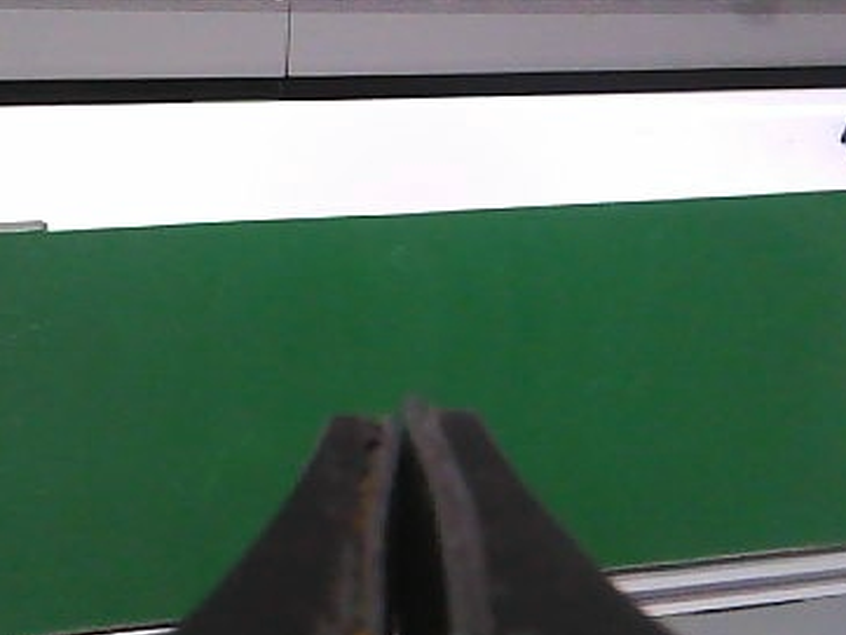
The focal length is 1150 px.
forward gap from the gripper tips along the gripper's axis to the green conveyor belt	18.5 cm
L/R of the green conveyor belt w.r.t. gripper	left
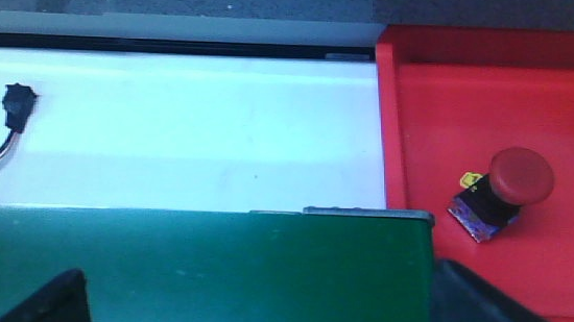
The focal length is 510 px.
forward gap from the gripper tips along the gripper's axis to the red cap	18.6 cm
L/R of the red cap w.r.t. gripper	right
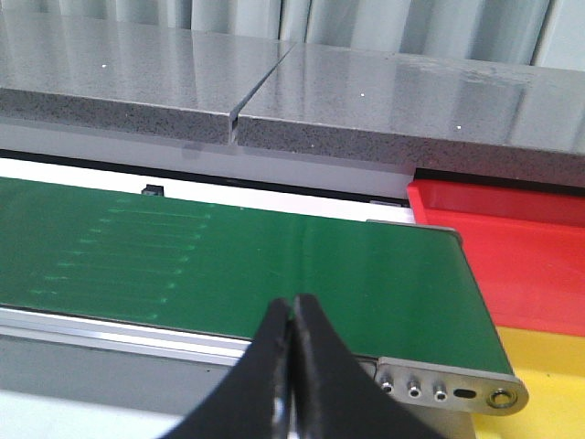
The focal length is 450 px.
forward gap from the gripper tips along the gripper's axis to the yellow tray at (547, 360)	16.8 cm
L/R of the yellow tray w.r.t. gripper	right
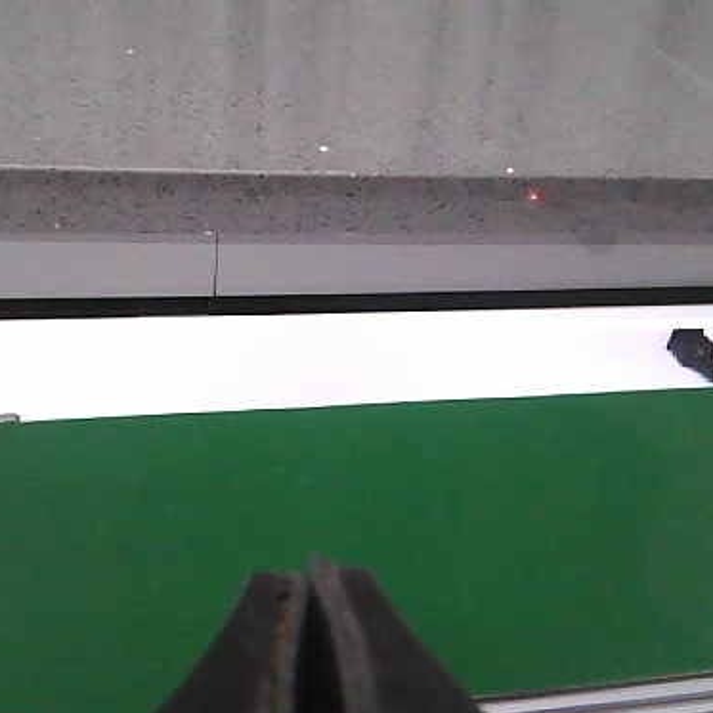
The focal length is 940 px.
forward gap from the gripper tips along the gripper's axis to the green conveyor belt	18.5 cm
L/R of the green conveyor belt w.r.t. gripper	left
